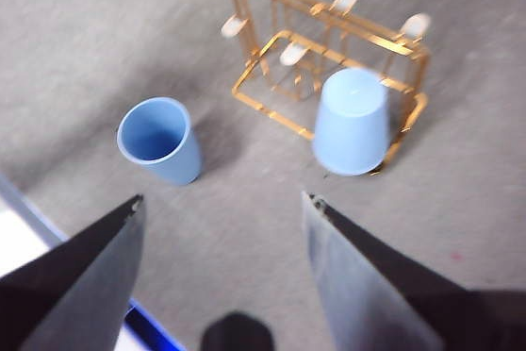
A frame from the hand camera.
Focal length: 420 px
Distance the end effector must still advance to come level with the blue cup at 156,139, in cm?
38.6 cm
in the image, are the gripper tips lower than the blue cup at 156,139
Yes
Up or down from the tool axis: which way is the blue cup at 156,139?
Down
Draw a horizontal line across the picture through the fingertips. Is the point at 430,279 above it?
No
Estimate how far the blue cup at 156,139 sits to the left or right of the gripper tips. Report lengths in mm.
Left by 97 mm
